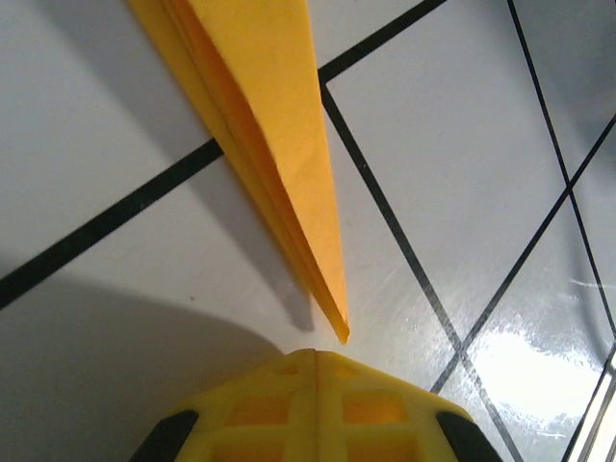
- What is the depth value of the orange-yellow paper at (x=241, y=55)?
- 7.8cm
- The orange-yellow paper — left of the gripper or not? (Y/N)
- Y
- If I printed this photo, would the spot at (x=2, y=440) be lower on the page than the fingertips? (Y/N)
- Y
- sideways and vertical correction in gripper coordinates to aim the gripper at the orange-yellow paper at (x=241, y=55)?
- left 1.5cm, up 7.0cm
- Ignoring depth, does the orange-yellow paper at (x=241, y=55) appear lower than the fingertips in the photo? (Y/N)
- N
